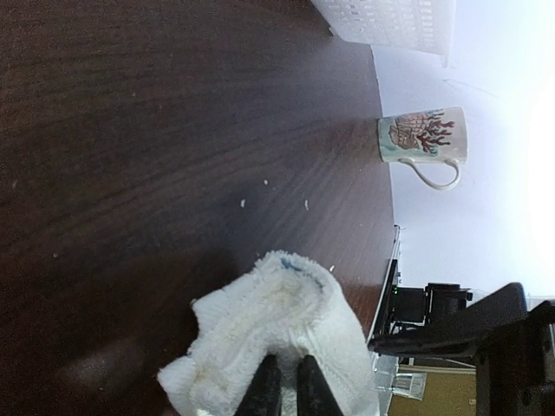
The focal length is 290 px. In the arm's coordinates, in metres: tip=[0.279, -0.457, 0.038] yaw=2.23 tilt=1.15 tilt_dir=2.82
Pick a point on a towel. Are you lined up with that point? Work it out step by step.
Towel: at (288, 311)
Spot straight below the gripper: (287, 368)
Gap right in the picture ≈ -0.002 m
Gap up in the picture ≈ 0.022 m
Picture right, in the arm's axes = (cos(yaw), sin(yaw)) = (cos(2.23), sin(2.23)) = (-0.612, 0.790)
Picture up, in the arm's axes = (-sin(yaw), cos(yaw)) = (-0.790, -0.612)
Move = gap right × picture right + gap up × picture up = -0.002 × (-0.612, 0.790) + 0.022 × (-0.790, -0.612) = (-0.016, -0.015) m
Target = tip + move = (0.279, -0.457) + (-0.016, -0.015) = (0.263, -0.472) m
Length of the move = √((-0.016)² + (-0.015)²) = 0.022 m
Lined up (within 0.02 m)? 0.022 ≥ 0.02, so no
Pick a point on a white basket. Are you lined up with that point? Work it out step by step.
White basket: at (419, 25)
Spot straight below the gripper: (287, 368)
Gap right in the picture ≈ 0.102 m
Gap up in the picture ≈ 0.208 m
Picture right, in the arm's axes = (cos(yaw), sin(yaw)) = (cos(2.23), sin(2.23)) = (-0.612, 0.790)
Picture up, in the arm's axes = (-sin(yaw), cos(yaw)) = (-0.790, -0.612)
Move = gap right × picture right + gap up × picture up = 0.102 × (-0.612, 0.790) + 0.208 × (-0.790, -0.612) = (-0.227, -0.047) m
Target = tip + move = (0.279, -0.457) + (-0.227, -0.047) = (0.052, -0.504) m
Length of the move = √((-0.227)² + (-0.047)²) = 0.232 m
Lined up (within 0.02 m)? 0.232 ≥ 0.02, so no
